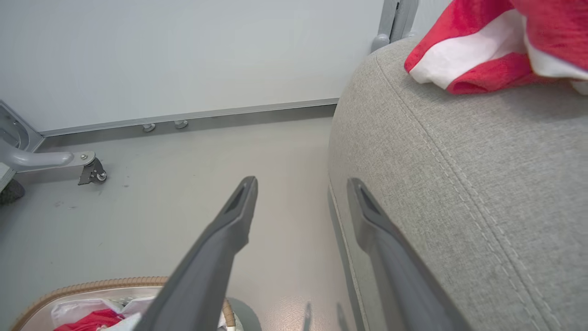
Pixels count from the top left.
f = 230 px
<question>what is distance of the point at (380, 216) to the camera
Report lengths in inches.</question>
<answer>The depth is 3.2 inches.</answer>
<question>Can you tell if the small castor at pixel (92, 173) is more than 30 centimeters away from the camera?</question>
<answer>Yes</answer>
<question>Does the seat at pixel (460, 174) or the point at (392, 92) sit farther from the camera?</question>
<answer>The point at (392, 92) sits farther back.</answer>
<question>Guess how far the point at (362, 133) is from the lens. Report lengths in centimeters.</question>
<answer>Looks like 24.0 centimeters.</answer>
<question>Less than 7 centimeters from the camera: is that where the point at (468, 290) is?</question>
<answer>No</answer>
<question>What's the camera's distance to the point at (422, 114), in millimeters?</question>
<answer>186 millimeters or so.</answer>
